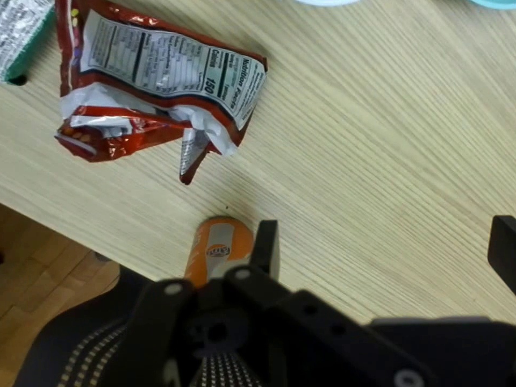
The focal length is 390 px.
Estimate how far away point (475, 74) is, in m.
0.33
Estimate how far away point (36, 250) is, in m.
1.20
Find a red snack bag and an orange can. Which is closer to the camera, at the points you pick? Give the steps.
Red snack bag: at (160, 86), depth ≈ 25.4 cm
Orange can: at (222, 245), depth ≈ 32.8 cm
Depths: 25.4 < 32.8
Answer: red snack bag
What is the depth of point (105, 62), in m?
0.24
